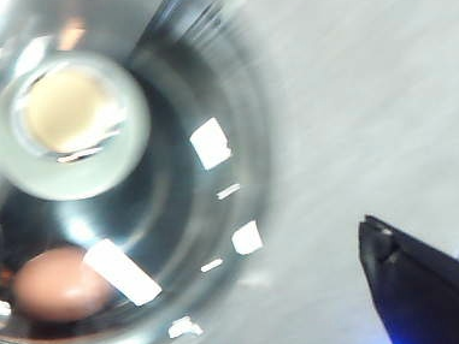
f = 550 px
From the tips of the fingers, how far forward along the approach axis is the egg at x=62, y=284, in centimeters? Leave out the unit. 15.4
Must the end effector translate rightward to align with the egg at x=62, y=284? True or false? false
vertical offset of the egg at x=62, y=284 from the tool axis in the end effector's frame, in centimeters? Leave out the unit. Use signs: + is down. 12.8
